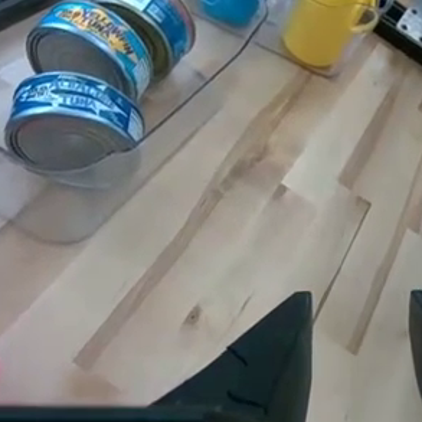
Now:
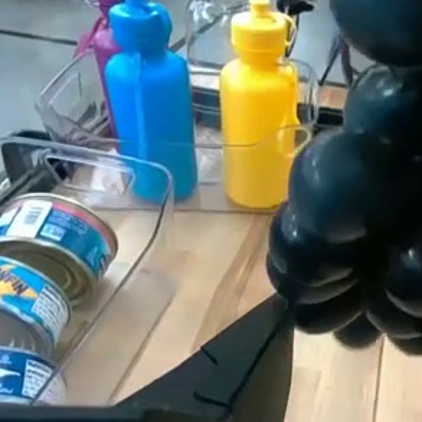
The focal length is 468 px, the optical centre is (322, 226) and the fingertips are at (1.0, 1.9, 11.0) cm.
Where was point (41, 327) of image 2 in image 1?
[133, 87]
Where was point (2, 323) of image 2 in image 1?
[104, 71]
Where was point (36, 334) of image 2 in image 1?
[128, 91]
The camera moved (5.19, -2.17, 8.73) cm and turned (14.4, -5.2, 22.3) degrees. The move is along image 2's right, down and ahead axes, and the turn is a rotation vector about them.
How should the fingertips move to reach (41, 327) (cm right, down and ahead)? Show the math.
In image 1: (133, 87)
Lens distortion: small
Without the rotation = (133, 87) rotated by (-14.4, 5.2, -22.3) degrees = (169, 277)
Parallax in x = 169 − 41 = 128 px
Pixels from centre = 169 − 322 = -153 px
Depth = (focal length × move right − pixels from centre × move ahead) ÷ parallax = (468 × 5.19 − (-153) × 8.73) ÷ 128 = (2428.92 − (-1335.69)) ÷ 128 = 3764.61 ÷ 128 = 29.4 cm
Right of the camera ≈ -17.8 cm
Down from the camera ≈ 6.5 cm
Offset = (right, down, depth) − fingertips = (-17.8, 6.5, 29.4) − (1.0, 1.9, 11.0) = (-18.8, 4.6, 18.4) cm
Between the fingers? no
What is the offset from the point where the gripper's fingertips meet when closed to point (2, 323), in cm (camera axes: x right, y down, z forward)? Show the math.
In image 1: (104, 71)
Lens distortion: small
Without the rotation = (104, 71) rotated by (-14.4, 5.2, -22.3) degrees = (141, 273)
Parallax in x = 141 − 2 = 139 px
Pixels from centre = 141 − 322 = -181 px
Depth = (focal length × move right − pixels from centre × move ahead) ÷ parallax = (468 × 5.19 − (-181) × 8.73) ÷ 139 = (2428.92 − (-1580.13)) ÷ 139 = 4009.05 ÷ 139 = 28.8 cm
Right of the camera ≈ -20.0 cm
Down from the camera ≈ 6.1 cm
Offset = (right, down, depth) − fingertips = (-20.0, 6.1, 28.8) − (1.0, 1.9, 11.0) = (-21.0, 4.2, 17.8) cm
Between the fingers? no
